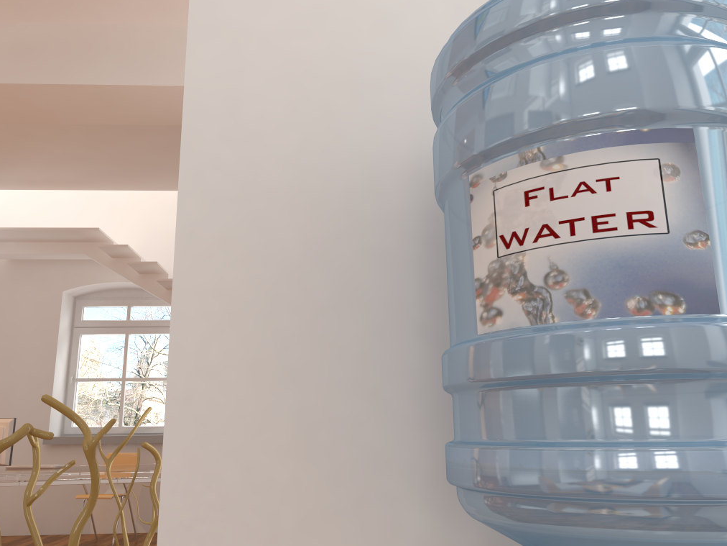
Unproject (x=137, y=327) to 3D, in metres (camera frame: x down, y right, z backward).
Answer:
(0.65, -2.70, -7.60)

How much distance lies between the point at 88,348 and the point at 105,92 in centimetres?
640

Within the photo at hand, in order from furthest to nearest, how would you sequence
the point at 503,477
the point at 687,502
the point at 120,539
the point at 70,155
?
1. the point at 120,539
2. the point at 70,155
3. the point at 503,477
4. the point at 687,502

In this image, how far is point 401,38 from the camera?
1.06 metres

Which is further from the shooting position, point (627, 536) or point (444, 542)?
point (444, 542)

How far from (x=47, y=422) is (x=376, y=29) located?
23.5ft

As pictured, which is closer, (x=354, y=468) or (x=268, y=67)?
(x=354, y=468)

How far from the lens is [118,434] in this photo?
733 centimetres

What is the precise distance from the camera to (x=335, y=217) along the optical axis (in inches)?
38.6

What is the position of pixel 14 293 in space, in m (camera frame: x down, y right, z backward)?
(0.23, -4.01, -7.31)

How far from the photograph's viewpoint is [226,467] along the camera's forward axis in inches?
34.9

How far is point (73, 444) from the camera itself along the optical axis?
6.87 metres

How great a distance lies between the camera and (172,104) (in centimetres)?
391

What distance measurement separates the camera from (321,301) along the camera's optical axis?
3.12 feet

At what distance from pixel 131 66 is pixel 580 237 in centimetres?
370

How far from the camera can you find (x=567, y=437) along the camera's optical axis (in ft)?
1.75

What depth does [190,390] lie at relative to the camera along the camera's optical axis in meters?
0.91

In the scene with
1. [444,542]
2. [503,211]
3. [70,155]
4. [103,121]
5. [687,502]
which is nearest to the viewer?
[687,502]

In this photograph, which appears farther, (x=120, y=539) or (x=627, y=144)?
(x=120, y=539)

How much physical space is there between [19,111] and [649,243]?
4298mm

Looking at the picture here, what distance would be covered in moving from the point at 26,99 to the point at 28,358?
424cm

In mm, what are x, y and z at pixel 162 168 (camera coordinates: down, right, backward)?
(-959, -1849, -5868)

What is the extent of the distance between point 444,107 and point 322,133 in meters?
0.32
